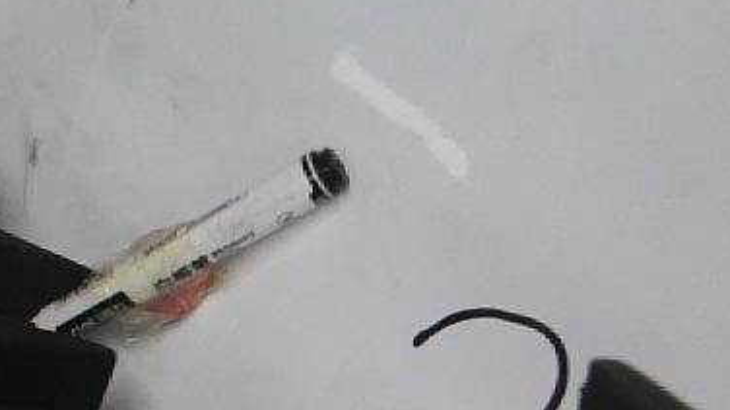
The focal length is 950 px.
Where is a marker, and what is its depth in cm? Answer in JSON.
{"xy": [162, 263], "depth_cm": 31.0}
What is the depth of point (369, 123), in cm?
28.8
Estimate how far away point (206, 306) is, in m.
0.312
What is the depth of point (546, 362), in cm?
24.4
